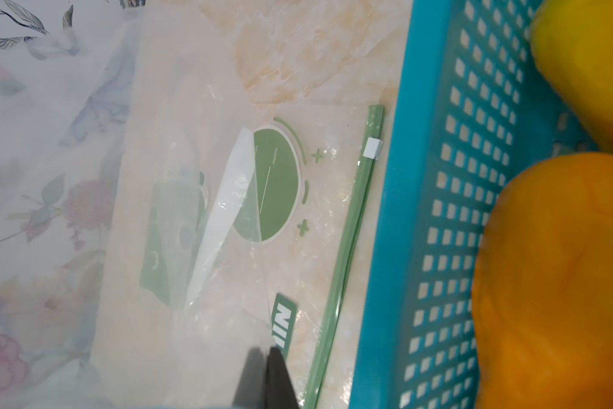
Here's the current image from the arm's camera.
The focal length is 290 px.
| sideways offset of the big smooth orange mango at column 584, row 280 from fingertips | Right 11.0 centimeters. |
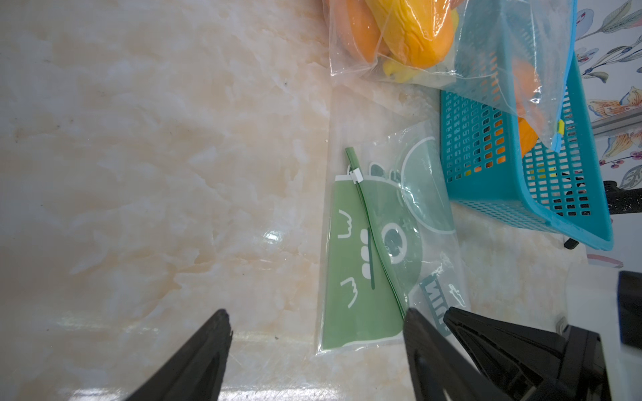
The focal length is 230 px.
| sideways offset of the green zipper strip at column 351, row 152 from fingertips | Right 3.8 centimeters. |
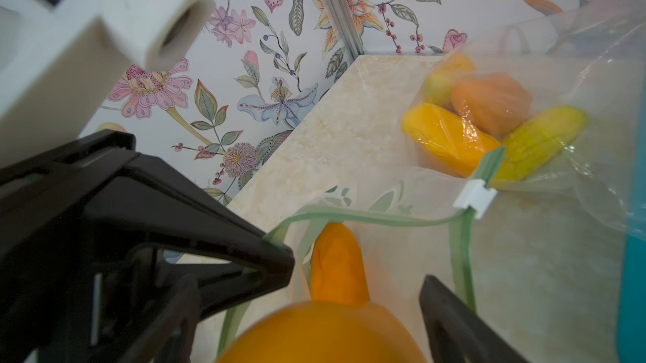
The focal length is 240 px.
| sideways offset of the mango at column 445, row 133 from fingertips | Right 14.2 centimeters. |
